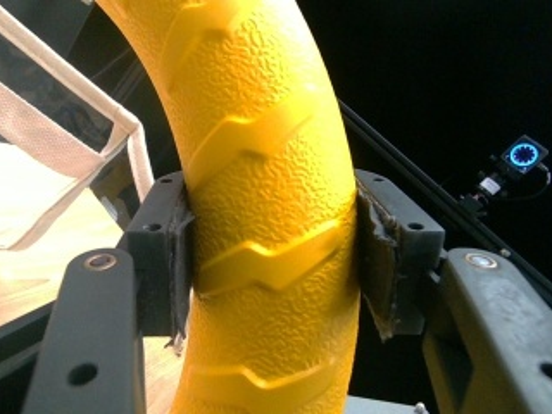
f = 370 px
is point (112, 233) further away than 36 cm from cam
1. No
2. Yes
2. Yes
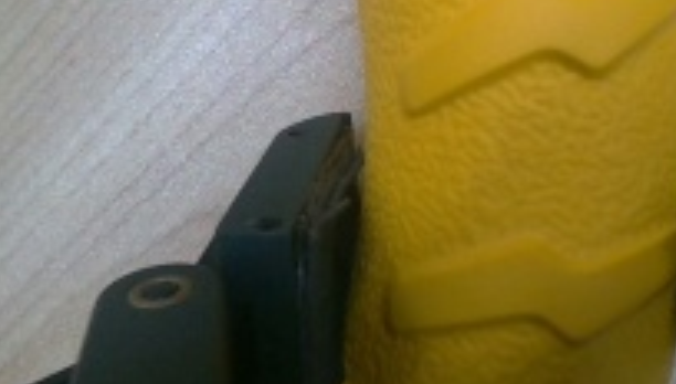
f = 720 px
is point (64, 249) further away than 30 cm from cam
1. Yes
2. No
2. No
